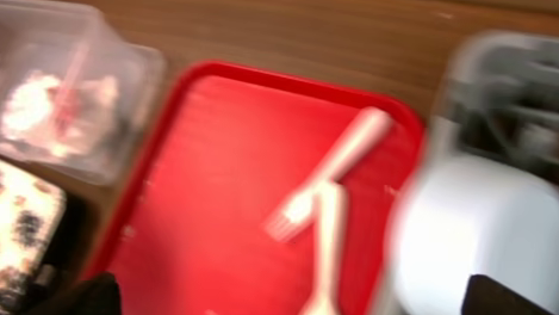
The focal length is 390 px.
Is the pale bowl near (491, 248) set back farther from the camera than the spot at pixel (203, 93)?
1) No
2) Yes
1)
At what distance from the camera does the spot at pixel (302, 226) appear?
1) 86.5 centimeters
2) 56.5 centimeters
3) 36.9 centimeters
3)
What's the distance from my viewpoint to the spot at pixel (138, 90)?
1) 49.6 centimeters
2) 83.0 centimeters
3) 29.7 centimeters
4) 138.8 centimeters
1)
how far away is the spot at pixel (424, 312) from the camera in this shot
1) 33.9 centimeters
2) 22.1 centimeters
2)
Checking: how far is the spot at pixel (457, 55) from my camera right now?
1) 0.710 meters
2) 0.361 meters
2)
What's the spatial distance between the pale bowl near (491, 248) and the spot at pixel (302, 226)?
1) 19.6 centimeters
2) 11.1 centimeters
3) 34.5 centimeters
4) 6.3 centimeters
1)
